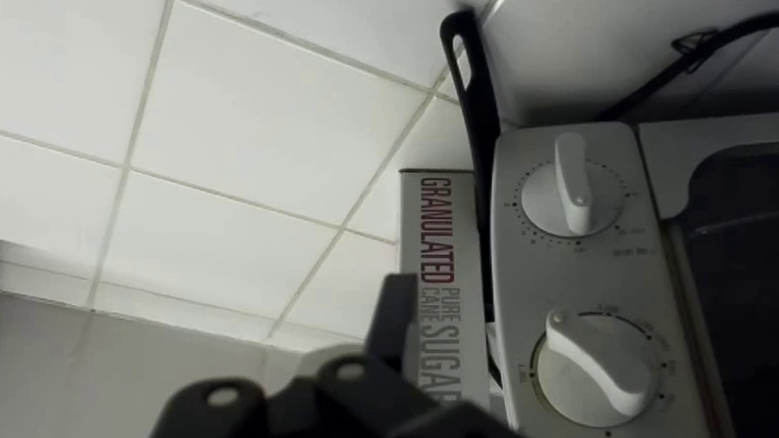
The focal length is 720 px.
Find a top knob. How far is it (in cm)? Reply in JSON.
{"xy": [571, 194], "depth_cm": 26.6}
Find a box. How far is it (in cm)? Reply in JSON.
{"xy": [439, 247], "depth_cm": 33.2}
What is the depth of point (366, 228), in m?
0.403
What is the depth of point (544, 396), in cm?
23.6
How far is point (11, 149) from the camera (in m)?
0.346
